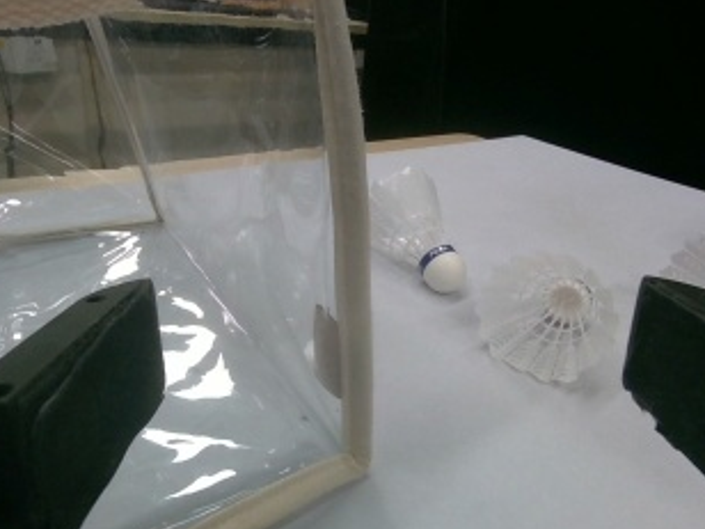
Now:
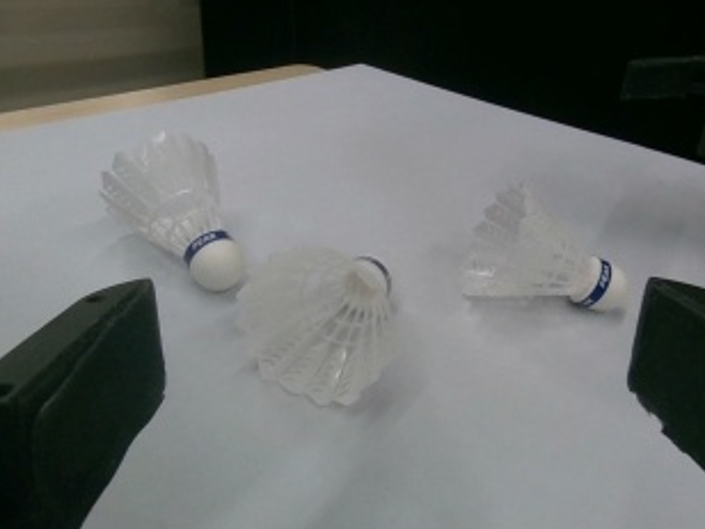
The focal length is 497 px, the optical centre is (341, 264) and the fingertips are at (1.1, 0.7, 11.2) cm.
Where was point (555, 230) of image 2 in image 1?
out of view
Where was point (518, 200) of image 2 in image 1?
out of view
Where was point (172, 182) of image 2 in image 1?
[415, 204]
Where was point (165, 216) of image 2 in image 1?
[407, 230]
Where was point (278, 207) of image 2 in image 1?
[476, 240]
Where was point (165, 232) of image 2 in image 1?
[405, 243]
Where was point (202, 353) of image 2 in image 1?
[440, 333]
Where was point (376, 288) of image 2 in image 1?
[582, 301]
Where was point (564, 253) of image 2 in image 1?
out of view
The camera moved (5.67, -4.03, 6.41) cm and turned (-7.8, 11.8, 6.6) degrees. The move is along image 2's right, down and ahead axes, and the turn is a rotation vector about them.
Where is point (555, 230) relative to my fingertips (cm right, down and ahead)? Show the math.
Same point in image 1: out of view, so can't triangulate
Depth ≈ 23.6 cm
Right of the camera = (x − centre x) × depth ÷ focal length = (555 − 341) × 23.6 ÷ 497 = 10.2 cm
Down from the camera = (y − centre y) × depth ÷ focal length = (230 − 264) × 23.6 ÷ 497 = -1.6 cm
Offset = (right, down, depth) − fingertips = (10.2, -1.6, 23.6) − (1.1, 0.7, 11.2) = (9.1, -2.3, 12.4) cm
Would the fingertips close on that exact spot? no
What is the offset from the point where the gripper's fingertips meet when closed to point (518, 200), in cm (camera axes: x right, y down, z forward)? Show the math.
Same point in image 1: out of view, so can't triangulate
Depth ≈ 25.9 cm
Right of the camera = (x − centre x) × depth ÷ focal length = (518 − 341) × 25.9 ÷ 497 = 9.2 cm
Down from the camera = (y − centre y) × depth ÷ focal length = (200 − 264) × 25.9 ÷ 497 = -3.3 cm
Offset = (right, down, depth) − fingertips = (9.2, -3.3, 25.9) − (1.1, 0.7, 11.2) = (8.1, -4.0, 14.7) cm
Would the fingertips close on that exact spot? no
